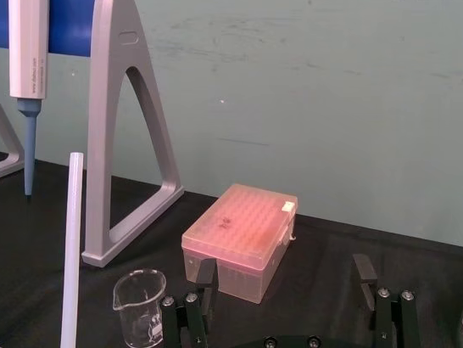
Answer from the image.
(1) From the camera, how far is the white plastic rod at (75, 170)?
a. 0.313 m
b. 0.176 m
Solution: b.
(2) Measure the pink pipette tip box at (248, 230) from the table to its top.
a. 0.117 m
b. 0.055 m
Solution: b.
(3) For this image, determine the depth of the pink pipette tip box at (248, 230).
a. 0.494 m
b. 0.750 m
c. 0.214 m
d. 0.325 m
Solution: d.
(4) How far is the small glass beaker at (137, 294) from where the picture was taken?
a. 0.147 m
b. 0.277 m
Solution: b.
